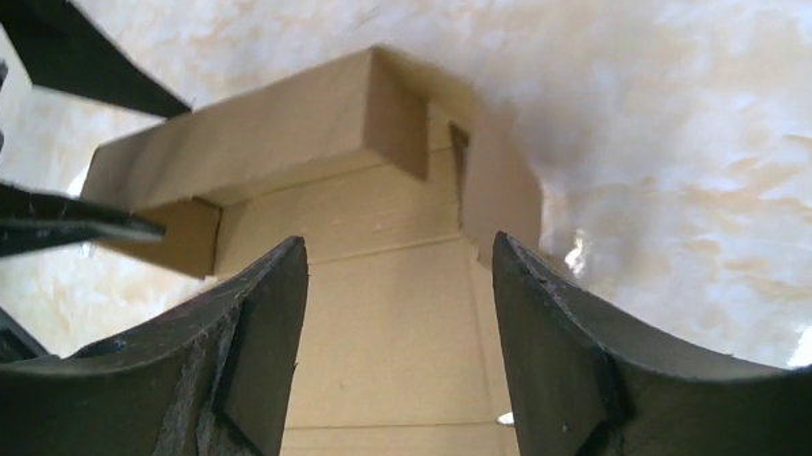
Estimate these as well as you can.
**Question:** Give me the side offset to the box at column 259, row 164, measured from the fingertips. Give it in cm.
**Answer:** Left by 6.0 centimetres.

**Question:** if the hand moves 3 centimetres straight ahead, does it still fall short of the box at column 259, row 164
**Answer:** Yep.

